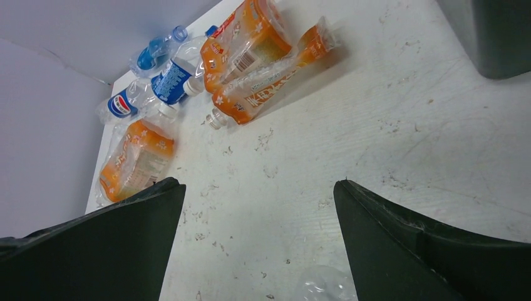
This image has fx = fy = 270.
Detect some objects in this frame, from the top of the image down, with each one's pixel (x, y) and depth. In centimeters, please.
1. dark gray bin: [495, 34], 17.0 cm
2. crushed orange plastic bottle: [253, 37], 35.7 cm
3. clear plastic bottle: [146, 63], 63.2 cm
4. clear plastic bottle: [178, 76], 49.3 cm
5. clear plastic bottle: [139, 98], 60.0 cm
6. clear plastic bottle: [144, 153], 46.7 cm

